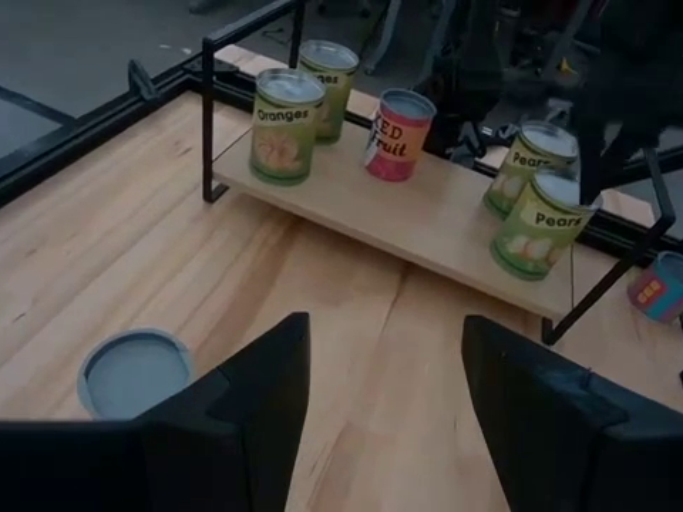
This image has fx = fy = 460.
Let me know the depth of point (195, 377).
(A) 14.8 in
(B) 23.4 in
A
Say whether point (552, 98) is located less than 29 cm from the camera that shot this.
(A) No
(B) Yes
A
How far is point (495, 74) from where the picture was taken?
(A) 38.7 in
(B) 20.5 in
B
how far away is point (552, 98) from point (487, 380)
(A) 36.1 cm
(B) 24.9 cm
A
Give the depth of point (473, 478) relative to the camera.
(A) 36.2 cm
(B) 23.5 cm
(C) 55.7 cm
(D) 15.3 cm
A
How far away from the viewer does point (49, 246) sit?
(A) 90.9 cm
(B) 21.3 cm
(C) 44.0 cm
C
